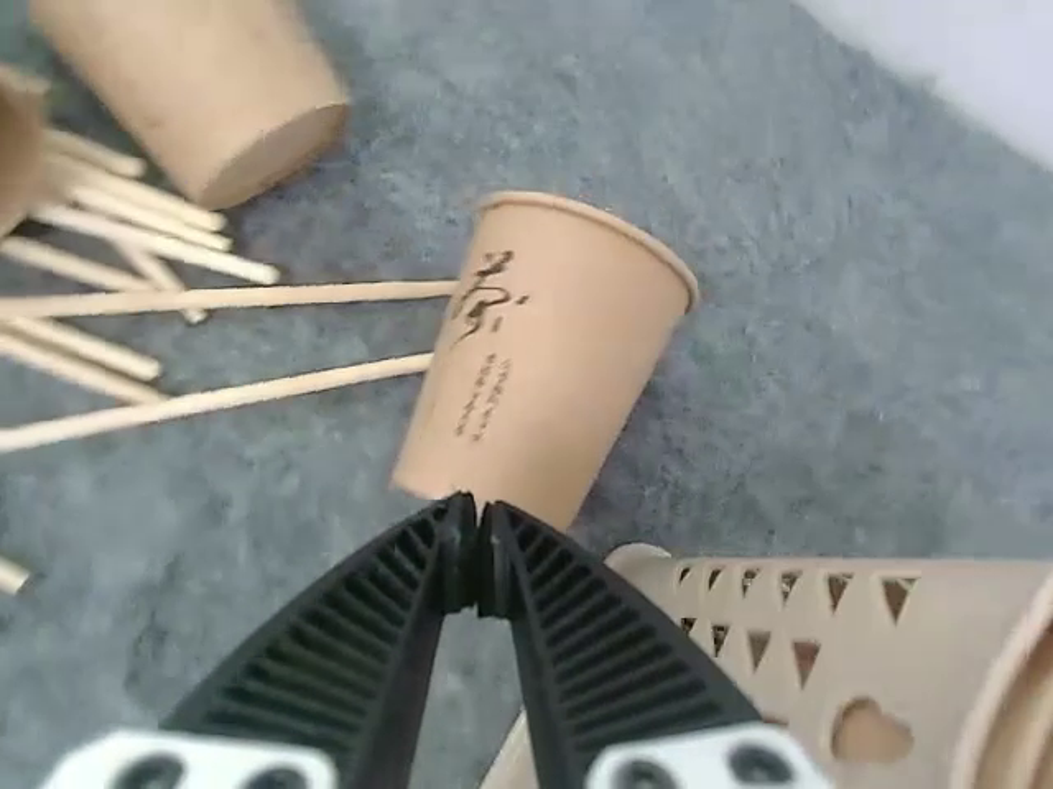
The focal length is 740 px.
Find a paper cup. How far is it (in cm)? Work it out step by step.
Location: (543, 352)
Opposite edges: (439, 329), (637, 396)
Span in pixels = sqrt((637 - 439)^2 + (396 - 329)^2) = 209 px
Real span ≈ 6.0 cm
Depth = focal length * real span / span in pixels = 740 * 6.0 / 209 = 21.2 cm
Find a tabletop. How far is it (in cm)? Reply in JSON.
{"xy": [856, 329], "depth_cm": 31.1}
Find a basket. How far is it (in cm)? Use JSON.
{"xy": [790, 632], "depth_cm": 15.2}
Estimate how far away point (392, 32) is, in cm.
26.5
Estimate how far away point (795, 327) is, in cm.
30.1
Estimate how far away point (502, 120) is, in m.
0.274
